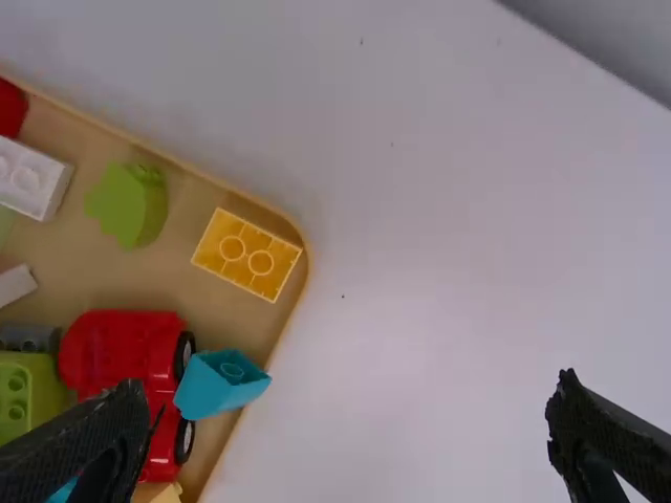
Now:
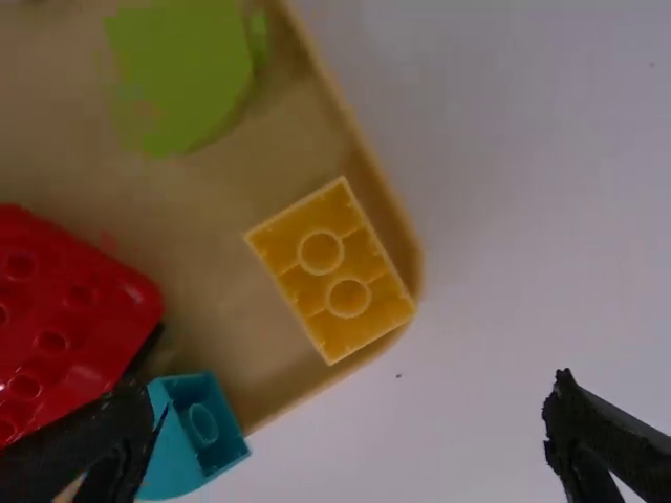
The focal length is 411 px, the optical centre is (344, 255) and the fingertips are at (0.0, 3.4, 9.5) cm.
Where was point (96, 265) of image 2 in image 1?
[139, 318]
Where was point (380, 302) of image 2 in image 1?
[278, 255]
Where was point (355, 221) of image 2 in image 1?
[239, 223]
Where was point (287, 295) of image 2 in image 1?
[230, 279]
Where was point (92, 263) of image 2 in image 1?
[137, 318]
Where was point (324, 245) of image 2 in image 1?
[233, 244]
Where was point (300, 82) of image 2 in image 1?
[185, 178]
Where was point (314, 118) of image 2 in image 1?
[199, 189]
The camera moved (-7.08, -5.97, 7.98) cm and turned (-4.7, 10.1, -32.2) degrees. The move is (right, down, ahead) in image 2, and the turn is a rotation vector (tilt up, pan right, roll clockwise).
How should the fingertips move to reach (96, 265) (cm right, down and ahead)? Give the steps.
Match in image 1: (139, 318)
Lens distortion: small
Corrected for the turn = (139, 318) rotated by (4.7, -10.1, 32.2) degrees = (49, 137)
Disparity in y = 137 - 265 = -128 px
Pixels from centre = 137 - 255 = -118 px
Depth = (focal length * move down - pixels from centre * move ahead) / disparity = (411 * (-5.97) - (-118) * 7.98) / (-128) = (-2453.67 - (-941.64)) / (-128) = -1512.03 / (-128) = 11.8 cm
Right of the camera = (x - centre x) * depth / focal length = (96 - 344) * 11.8 / 411 = -7.1 cm
Down from the camera = (y - centre y) * depth / focal length = (265 - 255) * 11.8 / 411 = 0.3 cm
Offset = (right, down, depth) - fingertips = (-7.1, 0.3, 11.8) - (0.0, 3.4, 9.5) = (-7.1, -3.1, 2.3) cm
Would closing now pinch that exact spot? no
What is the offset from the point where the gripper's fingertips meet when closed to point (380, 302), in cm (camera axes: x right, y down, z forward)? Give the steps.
Match in image 1: (278, 255)
Lens distortion: small
Corrected for the turn = (278, 255) rotated by (4.7, -10.1, 32.2) degrees = (224, 165)
Disparity in x = 224 - 380 = -156 px
Pixels from centre = 224 - 344 = -120 px
Depth = (focal length * move right - pixels from centre * move ahead) / disparity = (411 * (-7.08) - (-120) * 7.98) / (-156) = (-2909.88 - (-957.6)) / (-156) = -1952.28 / (-156) = 12.5 cm
Right of the camera = (x - centre x) * depth / focal length = (380 - 344) * 12.5 / 411 = 1.1 cm
Down from the camera = (y - centre y) * depth / focal length = (302 - 255) * 12.5 / 411 = 1.4 cm
Offset = (right, down, depth) - fingertips = (1.1, 1.4, 12.5) - (0.0, 3.4, 9.5) = (1.1, -2.0, 3.0) cm
Would closing now pinch that exact spot? no
